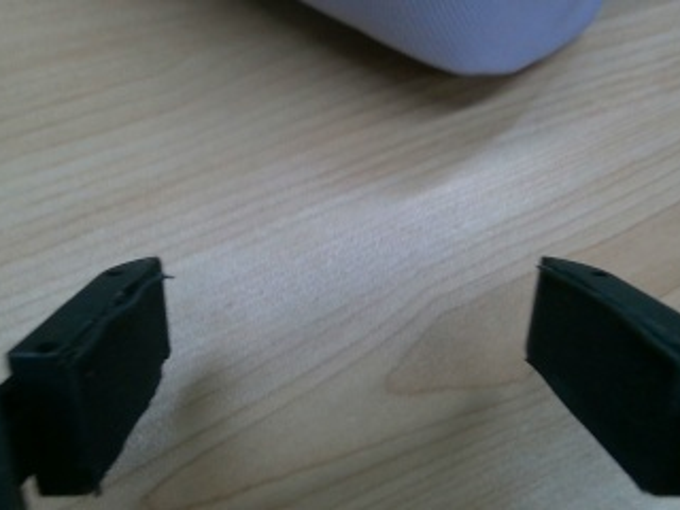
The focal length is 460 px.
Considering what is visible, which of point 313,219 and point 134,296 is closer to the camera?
point 134,296

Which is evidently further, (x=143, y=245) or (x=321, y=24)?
(x=321, y=24)

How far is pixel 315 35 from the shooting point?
17.2 cm

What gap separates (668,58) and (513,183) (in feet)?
0.29

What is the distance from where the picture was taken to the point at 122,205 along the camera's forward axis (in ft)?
0.43

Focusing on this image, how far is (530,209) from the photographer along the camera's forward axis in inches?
5.56

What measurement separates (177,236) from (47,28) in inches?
4.30

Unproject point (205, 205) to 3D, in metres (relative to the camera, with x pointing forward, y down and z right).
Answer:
(0.134, -0.015, -0.040)

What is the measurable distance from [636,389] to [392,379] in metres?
0.05

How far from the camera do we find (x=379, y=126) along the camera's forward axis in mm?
152

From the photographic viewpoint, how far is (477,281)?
0.422 ft

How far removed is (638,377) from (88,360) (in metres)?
0.08

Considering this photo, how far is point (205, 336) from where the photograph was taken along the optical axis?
116 mm

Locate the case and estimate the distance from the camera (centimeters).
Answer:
(464, 32), 13.2 centimeters

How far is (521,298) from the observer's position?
0.417 ft

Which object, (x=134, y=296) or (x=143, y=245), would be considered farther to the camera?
(x=143, y=245)

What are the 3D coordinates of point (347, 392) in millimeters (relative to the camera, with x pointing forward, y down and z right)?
(112, 33, 2)

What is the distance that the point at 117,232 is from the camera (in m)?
0.13
